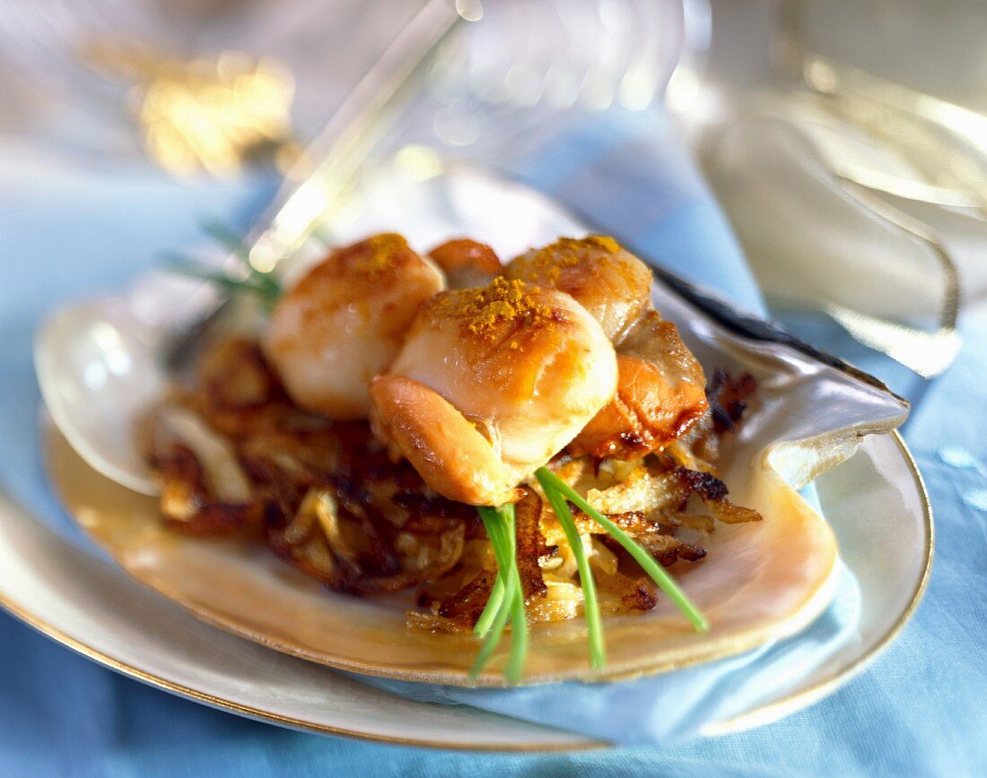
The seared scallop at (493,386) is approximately 4.5 cm in width.
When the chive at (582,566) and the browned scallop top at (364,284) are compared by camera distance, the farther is the browned scallop top.
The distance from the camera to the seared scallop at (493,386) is 27.2 cm.
